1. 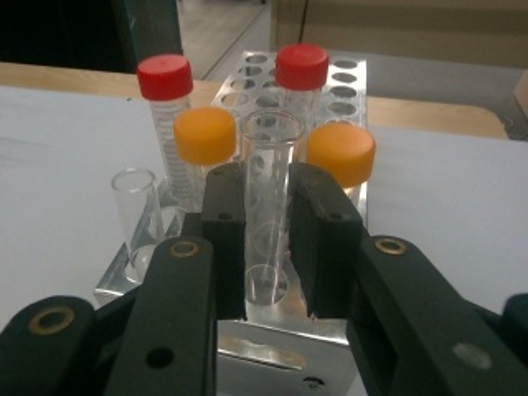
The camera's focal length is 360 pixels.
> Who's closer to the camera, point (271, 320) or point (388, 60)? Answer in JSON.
{"answer": "point (271, 320)"}
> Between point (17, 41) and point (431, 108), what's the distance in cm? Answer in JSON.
{"answer_cm": 136.7}
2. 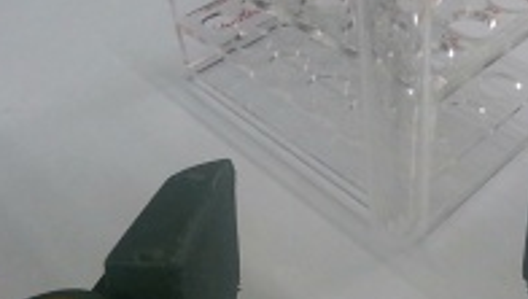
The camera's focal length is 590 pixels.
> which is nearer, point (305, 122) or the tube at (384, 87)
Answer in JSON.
{"answer": "tube at (384, 87)"}
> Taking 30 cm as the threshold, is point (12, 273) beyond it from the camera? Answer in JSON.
{"answer": false}
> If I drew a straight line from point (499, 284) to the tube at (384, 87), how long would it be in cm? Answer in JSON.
{"answer_cm": 8.4}
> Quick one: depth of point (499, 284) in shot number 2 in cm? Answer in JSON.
{"answer_cm": 20.2}
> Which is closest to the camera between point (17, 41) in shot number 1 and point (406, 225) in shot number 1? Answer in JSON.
{"answer": "point (406, 225) in shot number 1"}
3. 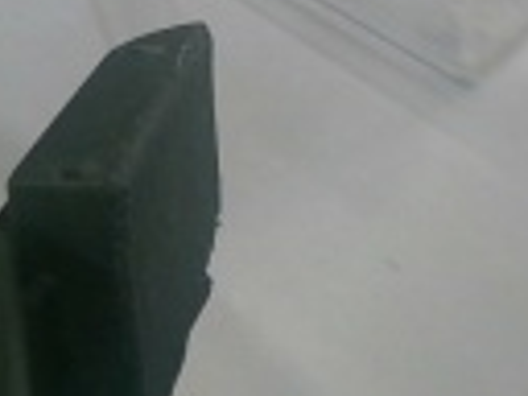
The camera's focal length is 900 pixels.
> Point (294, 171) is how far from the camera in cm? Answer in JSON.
{"answer_cm": 24.3}
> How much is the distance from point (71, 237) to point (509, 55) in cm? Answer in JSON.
{"answer_cm": 20.3}
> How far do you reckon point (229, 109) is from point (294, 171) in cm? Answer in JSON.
{"answer_cm": 3.1}
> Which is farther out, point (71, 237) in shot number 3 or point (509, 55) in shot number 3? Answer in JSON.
{"answer": "point (509, 55) in shot number 3"}
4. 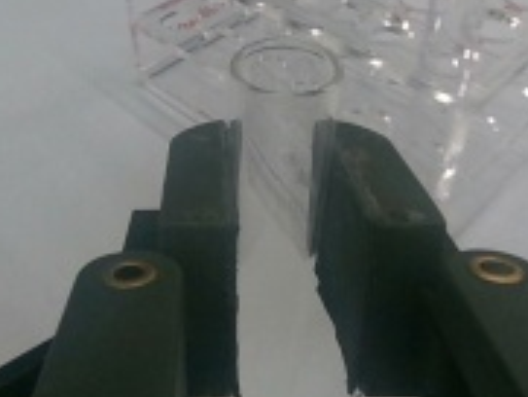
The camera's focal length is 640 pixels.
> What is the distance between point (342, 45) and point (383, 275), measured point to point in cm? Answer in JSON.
{"answer_cm": 12.7}
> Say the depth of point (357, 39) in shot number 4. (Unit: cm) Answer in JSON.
{"answer_cm": 19.0}
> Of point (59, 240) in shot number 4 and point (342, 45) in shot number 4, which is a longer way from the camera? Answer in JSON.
{"answer": "point (59, 240) in shot number 4"}
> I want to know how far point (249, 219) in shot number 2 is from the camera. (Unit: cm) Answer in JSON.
{"answer_cm": 23.9}
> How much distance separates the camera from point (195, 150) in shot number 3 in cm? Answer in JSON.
{"answer_cm": 9.3}
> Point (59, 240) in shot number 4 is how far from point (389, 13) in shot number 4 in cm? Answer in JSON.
{"answer_cm": 13.6}
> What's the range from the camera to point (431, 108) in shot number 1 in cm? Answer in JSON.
{"answer_cm": 42.9}
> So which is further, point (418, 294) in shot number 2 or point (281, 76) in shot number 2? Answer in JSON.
{"answer": "point (281, 76) in shot number 2"}
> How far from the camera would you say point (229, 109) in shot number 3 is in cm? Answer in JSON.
{"answer_cm": 26.0}
